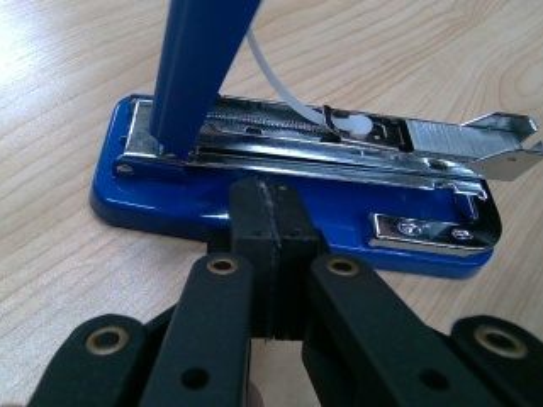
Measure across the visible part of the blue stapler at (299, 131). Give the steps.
Actual size ≈ 13.0 cm
Edge pixels: (120, 102), (525, 169)
Apparent size = √((525 − 120)² + (169 − 102)²) = 411 px
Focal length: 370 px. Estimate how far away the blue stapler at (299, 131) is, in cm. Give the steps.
Distance = focal length × actual size / apparent size = 370 × 13.0 / 411 = 11.7 cm
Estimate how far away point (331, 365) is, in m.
0.052
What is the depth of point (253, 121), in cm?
10.8
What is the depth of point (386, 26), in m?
0.207
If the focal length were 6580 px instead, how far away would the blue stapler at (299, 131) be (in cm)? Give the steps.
Distance = focal length × actual size / apparent size = 6580 × 13.0 / 411 = 208.1 cm
